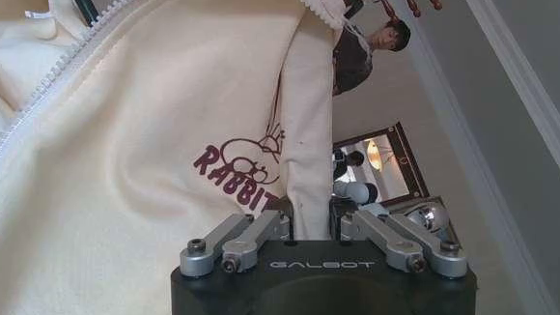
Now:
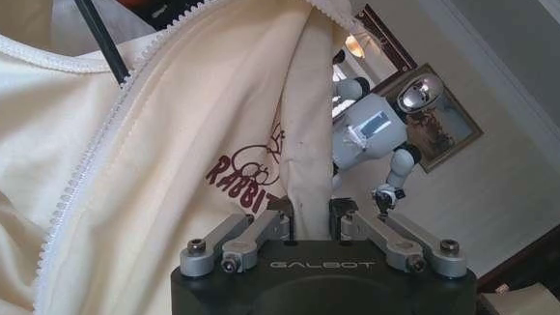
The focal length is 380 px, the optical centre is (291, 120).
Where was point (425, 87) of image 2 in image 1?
[430, 215]
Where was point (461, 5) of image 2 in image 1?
[487, 153]
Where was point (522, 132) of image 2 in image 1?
[519, 303]
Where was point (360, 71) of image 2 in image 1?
[372, 180]
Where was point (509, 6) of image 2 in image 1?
[533, 169]
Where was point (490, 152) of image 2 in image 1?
[481, 311]
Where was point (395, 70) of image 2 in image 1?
[406, 192]
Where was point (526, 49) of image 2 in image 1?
[541, 217]
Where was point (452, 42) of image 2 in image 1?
[469, 185]
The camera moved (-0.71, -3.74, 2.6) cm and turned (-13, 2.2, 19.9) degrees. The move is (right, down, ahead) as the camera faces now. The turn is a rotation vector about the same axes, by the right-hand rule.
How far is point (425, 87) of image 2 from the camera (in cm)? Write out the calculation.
In image 1: (430, 215)
Lens distortion: small
Corrected for the turn = (430, 215) rotated by (13, -2.2, -19.9) degrees = (420, 79)
Disparity in y = 79 - 87 = -8 px, too small to triangulate
Depth by eye ~ 171.8 cm
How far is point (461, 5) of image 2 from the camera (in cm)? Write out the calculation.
In image 1: (487, 153)
Lens distortion: small
Corrected for the turn = (487, 153) rotated by (13, -2.2, -19.9) degrees = (458, 1)
Disparity in y = 1 - 5 = -4 px, too small to triangulate
Depth by eye ~ 336.3 cm
